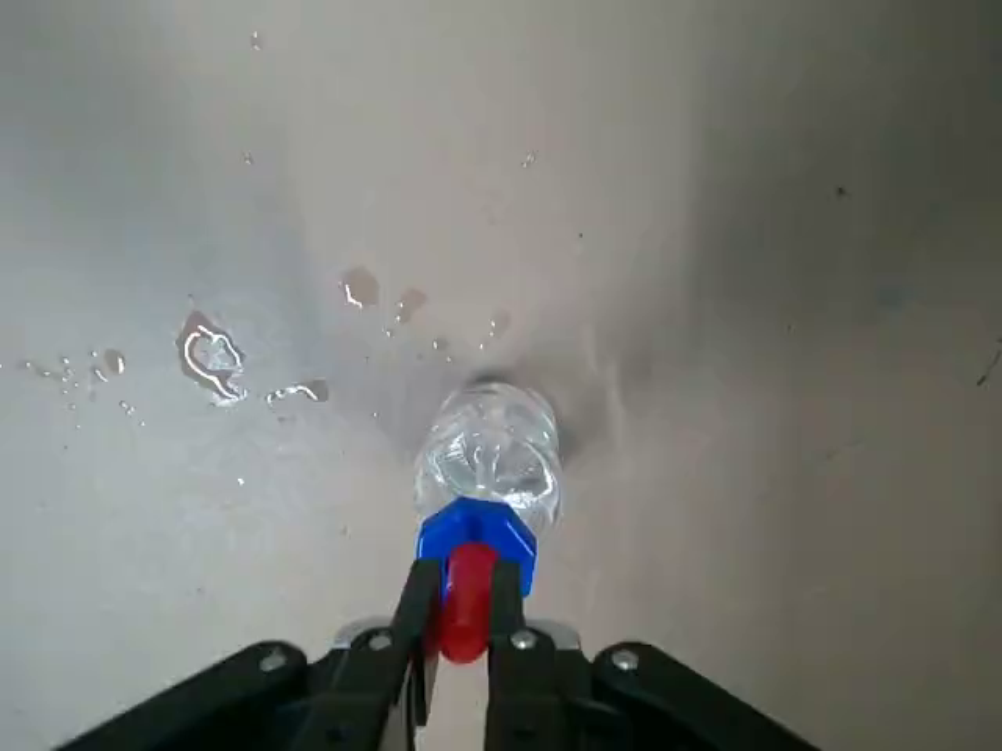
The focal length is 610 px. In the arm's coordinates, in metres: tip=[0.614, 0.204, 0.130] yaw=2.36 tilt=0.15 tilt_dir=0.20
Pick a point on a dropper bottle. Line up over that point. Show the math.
Dropper bottle: at (490, 454)
Where the gripper would land: (469, 590)
Gap right in the picture ≈ -0.002 m
Gap up in the picture ≈ 0.012 m
Picture right, in the arm's axes = (cos(yaw), sin(yaw)) = (cos(2.36), sin(2.36)) = (-0.710, 0.704)
Picture up, in the arm's axes = (-sin(yaw), cos(yaw)) = (-0.704, -0.710)
Move = gap right × picture right + gap up × picture up = -0.002 × (-0.710, 0.704) + 0.012 × (-0.704, -0.710) = (-0.007, -0.010) m
Goal = tip + move = (0.614, 0.204) + (-0.007, -0.010) = (0.607, 0.194) m
Distance to move = √((-0.007)² + (-0.010)²) = 0.012 m
Lined up already (within 0.02 m)? 0.012 < 0.02, so yes
